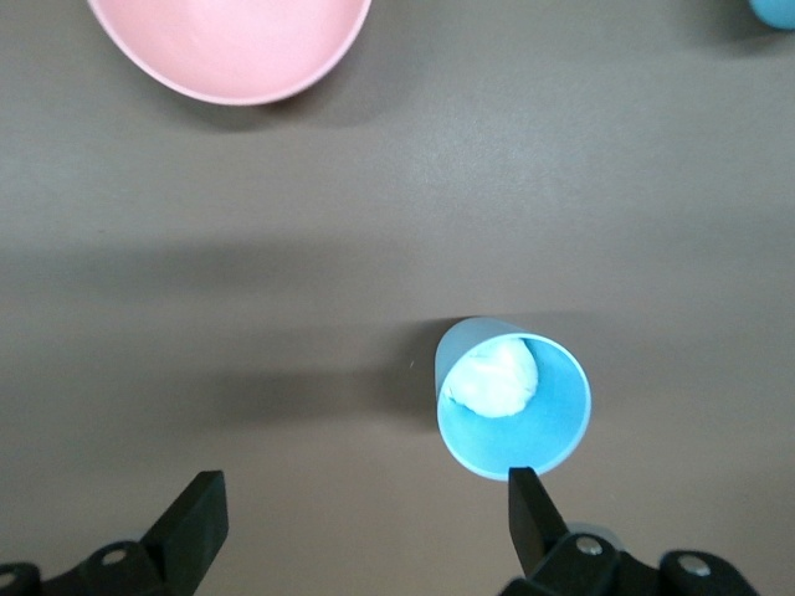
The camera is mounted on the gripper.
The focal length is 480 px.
how much the gripper must go left-right, up-down and front-back for touching the pink bowl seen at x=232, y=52?
77 millimetres to the left; 180 millimetres up; 112 millimetres forward
Is the target, the blue cup seen at x=537, y=437, left or right of where the fingers are?
Right
How far in the gripper's pointing direction does the blue cup seen at x=537, y=437 lie beyond the fingertips?
~95 millimetres
